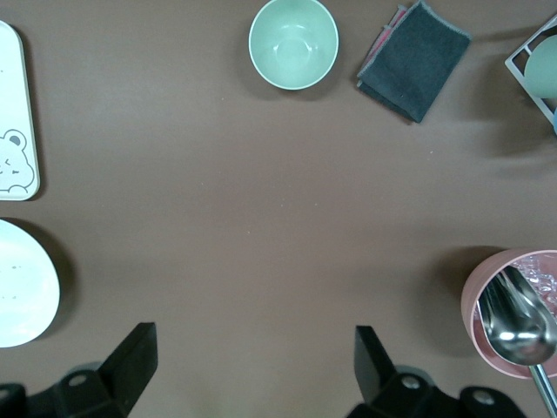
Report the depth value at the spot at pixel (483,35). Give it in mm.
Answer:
492
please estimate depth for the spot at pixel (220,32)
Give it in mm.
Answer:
498
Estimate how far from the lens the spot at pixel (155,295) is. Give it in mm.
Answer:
576
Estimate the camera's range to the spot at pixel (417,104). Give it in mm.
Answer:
498
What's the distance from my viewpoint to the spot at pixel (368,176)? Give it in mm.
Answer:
533
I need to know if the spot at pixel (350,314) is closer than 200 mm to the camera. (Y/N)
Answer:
N
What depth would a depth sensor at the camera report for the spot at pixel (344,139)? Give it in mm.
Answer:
523
